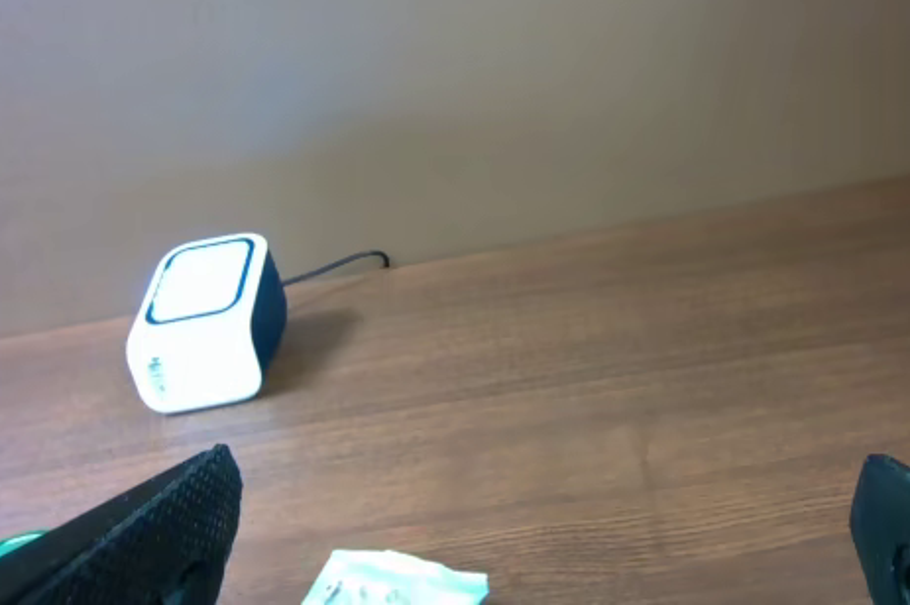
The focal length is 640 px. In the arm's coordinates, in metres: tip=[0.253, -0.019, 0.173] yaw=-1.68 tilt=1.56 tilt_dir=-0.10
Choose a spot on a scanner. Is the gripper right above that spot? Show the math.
Scanner: at (205, 323)
Where the gripper would land: below the picture
Error right in the picture ≈ -0.266 m
Error up in the picture ≈ 0.310 m
Picture right, in the arm's axes = (cos(yaw), sin(yaw)) = (cos(-1.68), sin(-1.68)) = (-0.109, -0.994)
Picture up, in the arm's axes = (-sin(yaw), cos(yaw)) = (0.994, -0.109)
Move = error right * picture right + error up * picture up = -0.266 * (-0.109, -0.994) + 0.310 * (0.994, -0.109) = (0.337, 0.231) m
Target = tip + move = (0.253, -0.019) + (0.337, 0.231) = (0.590, 0.212) m
Distance to move = sqrt(0.337^2 + 0.231^2) = 0.409 m
Lined up (within 0.02 m)? 0.409 >= 0.02, so no
